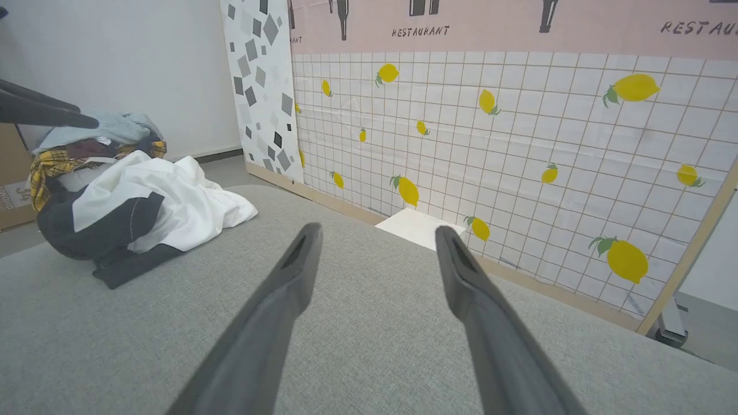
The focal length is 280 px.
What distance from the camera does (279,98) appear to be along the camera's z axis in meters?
1.217

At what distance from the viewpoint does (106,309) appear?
0.848 ft

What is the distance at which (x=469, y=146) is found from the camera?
75.8 cm

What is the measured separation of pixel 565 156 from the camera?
2.037 ft

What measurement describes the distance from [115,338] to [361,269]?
228 mm

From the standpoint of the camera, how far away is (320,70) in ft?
3.331

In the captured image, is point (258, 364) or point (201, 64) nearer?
point (258, 364)

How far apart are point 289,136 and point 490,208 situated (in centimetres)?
90.1

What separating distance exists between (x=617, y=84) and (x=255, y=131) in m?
1.400

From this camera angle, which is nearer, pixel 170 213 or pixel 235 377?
pixel 235 377

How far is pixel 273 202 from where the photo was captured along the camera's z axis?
49.1cm

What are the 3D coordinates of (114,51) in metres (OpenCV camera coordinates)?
(-1.243, -0.764, 1.323)

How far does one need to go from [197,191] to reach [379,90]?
67.6cm

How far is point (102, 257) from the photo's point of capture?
0.299 metres

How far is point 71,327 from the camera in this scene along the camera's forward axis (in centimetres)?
23.9

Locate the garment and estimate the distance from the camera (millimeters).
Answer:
[144,214], 303 millimeters

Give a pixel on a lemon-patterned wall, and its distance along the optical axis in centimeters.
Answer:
[519,143], 67.6 centimeters

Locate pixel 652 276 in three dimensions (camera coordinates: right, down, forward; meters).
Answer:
(0.610, 0.149, 0.577)

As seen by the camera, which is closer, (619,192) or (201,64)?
(619,192)
